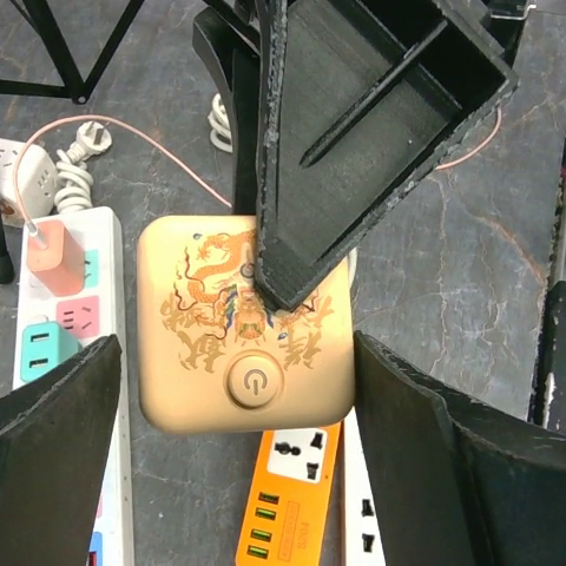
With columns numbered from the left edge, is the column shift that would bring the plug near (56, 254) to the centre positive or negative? positive
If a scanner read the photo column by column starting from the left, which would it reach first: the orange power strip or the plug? the plug
